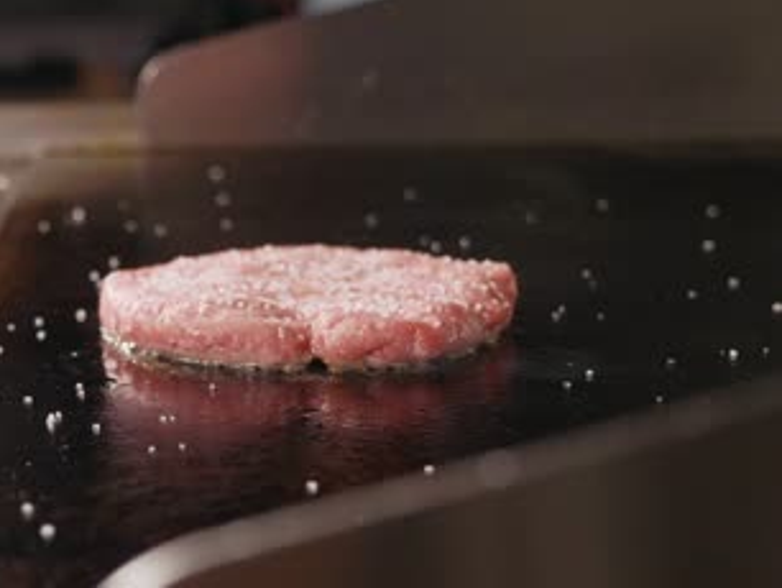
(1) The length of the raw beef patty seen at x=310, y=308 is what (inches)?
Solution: 4 inches
